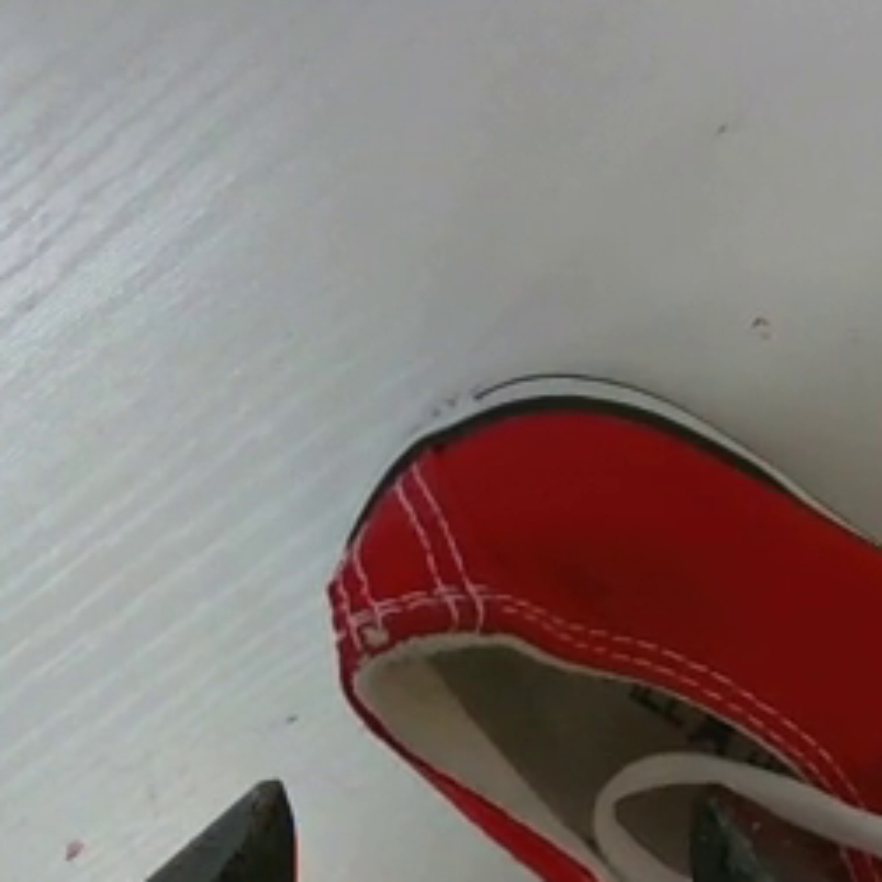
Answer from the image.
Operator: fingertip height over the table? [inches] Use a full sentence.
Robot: The fingertips are 2.8in off the table.
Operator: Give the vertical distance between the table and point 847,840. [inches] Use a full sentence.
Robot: Point 847,840 is 1.8in above the table.
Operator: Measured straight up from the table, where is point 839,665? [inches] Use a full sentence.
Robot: Relative to the table, the height of point 839,665 is 1.8in.
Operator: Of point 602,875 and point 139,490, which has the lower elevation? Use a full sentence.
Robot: The one that's lower is point 139,490.
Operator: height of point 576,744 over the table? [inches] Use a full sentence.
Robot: Measured up from the table, point 576,744 is at 1.9in.
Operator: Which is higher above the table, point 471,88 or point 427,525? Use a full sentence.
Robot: Of point 471,88 and point 427,525, point 427,525 is higher.
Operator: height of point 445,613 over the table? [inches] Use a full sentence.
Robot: Relative to the table, the height of point 445,613 is 2.9in.
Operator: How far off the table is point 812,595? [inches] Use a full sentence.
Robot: Measured up from the table, point 812,595 is at 1.7in.
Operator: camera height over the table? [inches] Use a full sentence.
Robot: The lens's height over the table is 8.3in.
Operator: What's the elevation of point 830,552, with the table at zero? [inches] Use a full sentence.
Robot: Point 830,552 is 1.5in above the table.
